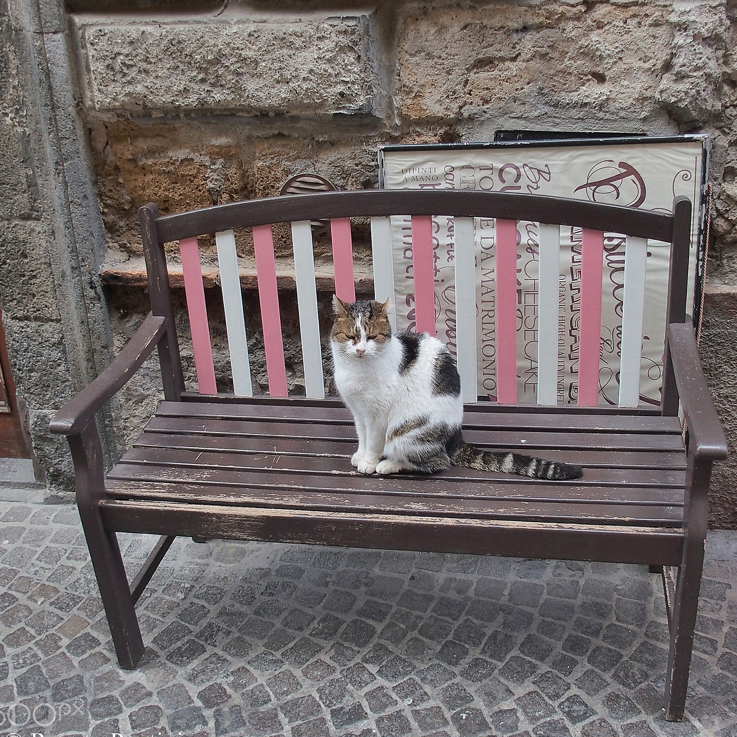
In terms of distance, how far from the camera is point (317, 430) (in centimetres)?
240

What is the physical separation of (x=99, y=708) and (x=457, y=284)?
173cm

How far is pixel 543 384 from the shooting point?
7.93 feet

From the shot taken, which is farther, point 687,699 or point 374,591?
point 374,591

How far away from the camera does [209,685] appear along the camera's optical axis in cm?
211

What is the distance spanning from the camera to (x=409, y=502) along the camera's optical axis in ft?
6.37

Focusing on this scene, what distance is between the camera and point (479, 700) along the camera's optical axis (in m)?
2.02

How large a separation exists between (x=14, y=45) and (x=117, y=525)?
1835 mm

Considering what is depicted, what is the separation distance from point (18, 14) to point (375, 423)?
6.63 feet

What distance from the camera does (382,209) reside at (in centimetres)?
233

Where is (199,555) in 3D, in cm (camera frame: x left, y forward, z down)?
(67, 275, 75)

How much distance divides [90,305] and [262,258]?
3.04 ft

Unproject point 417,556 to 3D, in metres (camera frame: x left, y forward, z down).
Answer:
(-0.19, 2.68, 0.73)

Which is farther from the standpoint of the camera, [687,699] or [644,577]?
[644,577]

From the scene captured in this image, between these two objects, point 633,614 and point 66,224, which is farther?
point 66,224

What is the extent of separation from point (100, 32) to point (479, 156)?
150 cm

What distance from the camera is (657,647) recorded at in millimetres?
2173

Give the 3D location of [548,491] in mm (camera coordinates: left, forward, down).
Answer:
(-508, 1957, 349)

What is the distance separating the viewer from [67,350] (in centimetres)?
292

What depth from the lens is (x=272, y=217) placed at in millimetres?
2407

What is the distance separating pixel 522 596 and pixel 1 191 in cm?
252
